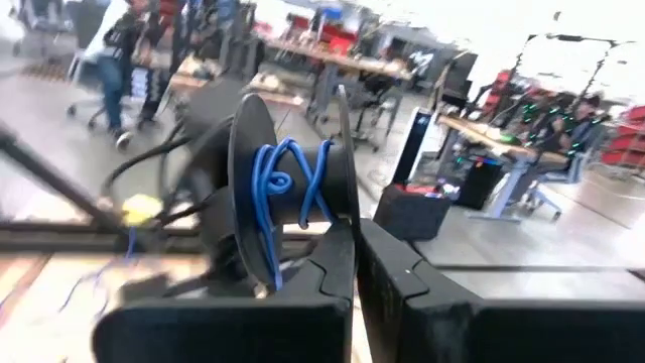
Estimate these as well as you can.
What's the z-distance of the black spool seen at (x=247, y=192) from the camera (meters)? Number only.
0.115
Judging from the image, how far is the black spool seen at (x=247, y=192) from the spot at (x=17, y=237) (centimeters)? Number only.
65.7
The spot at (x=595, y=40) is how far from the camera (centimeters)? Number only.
298.5
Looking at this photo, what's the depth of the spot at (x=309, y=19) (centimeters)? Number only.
474.7
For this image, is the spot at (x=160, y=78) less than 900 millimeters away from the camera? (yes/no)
No.
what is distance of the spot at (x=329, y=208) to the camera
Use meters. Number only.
0.118
